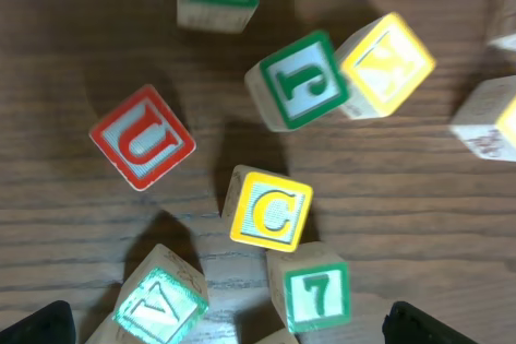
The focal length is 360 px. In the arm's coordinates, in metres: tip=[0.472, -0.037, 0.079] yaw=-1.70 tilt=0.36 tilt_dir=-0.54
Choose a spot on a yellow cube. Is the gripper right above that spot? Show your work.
Yellow cube: pixel (385, 60)
Where the gripper would land: (200, 243)
Error right in the picture ≈ 0.072 m
Error up in the picture ≈ 0.083 m
Picture right, in the arm's axes = (cos(yaw), sin(yaw)) = (cos(-1.70), sin(-1.70)) = (-0.129, -0.992)
Picture up, in the arm's axes = (-sin(yaw), cos(yaw)) = (0.992, -0.129)
Move = error right × picture right + error up × picture up = 0.072 × (-0.129, -0.992) + 0.083 × (0.992, -0.129) = (0.073, -0.082) m
Goal = tip + move = (0.472, -0.037) + (0.073, -0.082) = (0.545, -0.119) m
Distance to move = √(0.073² + (-0.082)²) = 0.110 m
Lined up (within 0.02 m)? 0.110 ≥ 0.02, so no
